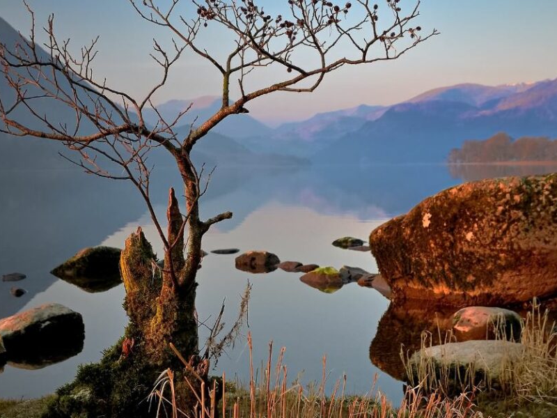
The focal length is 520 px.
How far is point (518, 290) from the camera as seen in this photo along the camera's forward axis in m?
14.3

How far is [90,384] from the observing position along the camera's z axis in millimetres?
6428

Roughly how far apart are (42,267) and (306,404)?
82.4 feet

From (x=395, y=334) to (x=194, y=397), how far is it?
8.40 m

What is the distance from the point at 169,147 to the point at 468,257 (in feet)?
36.2

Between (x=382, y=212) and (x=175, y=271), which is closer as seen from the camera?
(x=175, y=271)

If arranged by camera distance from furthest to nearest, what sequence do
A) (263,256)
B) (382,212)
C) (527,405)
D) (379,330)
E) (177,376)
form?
(382,212), (263,256), (379,330), (527,405), (177,376)

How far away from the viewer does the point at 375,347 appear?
1312cm

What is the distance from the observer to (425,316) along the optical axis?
14438 millimetres

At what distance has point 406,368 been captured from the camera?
953 cm

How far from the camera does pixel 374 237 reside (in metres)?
16.4

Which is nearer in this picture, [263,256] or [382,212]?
[263,256]

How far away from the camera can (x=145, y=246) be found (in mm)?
7305

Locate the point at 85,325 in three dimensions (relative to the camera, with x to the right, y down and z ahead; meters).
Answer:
(-6.00, 3.62, 16.16)

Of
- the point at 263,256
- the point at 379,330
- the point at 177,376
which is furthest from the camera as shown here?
the point at 263,256

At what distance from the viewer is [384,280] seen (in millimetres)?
17389

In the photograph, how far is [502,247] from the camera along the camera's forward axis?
14.3m

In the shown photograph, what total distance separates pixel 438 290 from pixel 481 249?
1.77 metres

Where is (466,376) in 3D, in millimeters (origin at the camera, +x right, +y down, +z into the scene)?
(3098, 2755, 8591)

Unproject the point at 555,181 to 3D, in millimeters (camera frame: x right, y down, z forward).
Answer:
(7493, -744, 14147)

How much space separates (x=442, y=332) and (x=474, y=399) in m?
4.89

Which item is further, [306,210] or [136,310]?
[306,210]

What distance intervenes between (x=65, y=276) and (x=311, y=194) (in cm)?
5459
